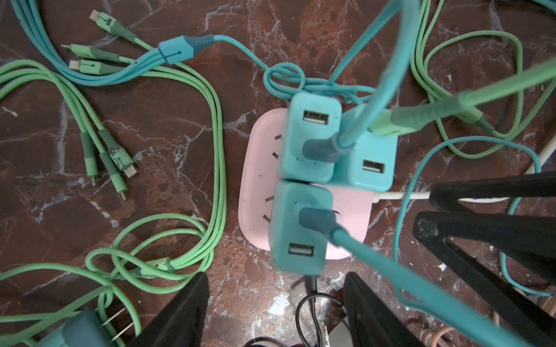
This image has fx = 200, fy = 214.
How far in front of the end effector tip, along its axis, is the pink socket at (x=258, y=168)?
I'd say 0.063 metres.
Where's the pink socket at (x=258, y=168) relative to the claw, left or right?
It's left for the pink socket at (x=258, y=168).
